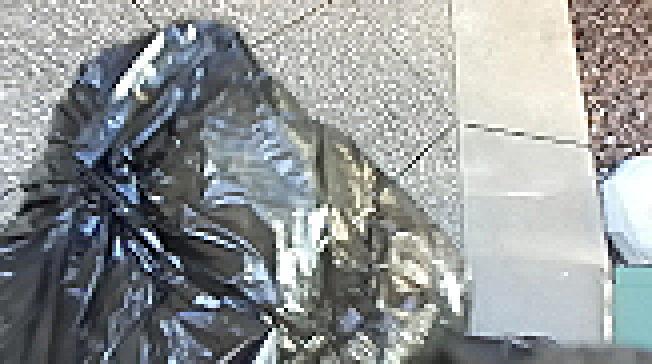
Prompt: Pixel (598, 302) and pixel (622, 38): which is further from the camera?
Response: Pixel (622, 38).

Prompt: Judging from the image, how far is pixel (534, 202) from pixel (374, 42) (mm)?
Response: 721 millimetres.

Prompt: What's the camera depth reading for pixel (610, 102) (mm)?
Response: 1303 millimetres.

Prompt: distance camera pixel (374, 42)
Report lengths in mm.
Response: 1176 millimetres.

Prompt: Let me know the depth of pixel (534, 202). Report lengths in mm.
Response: 1140 millimetres.

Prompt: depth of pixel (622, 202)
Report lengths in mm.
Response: 1235 millimetres.

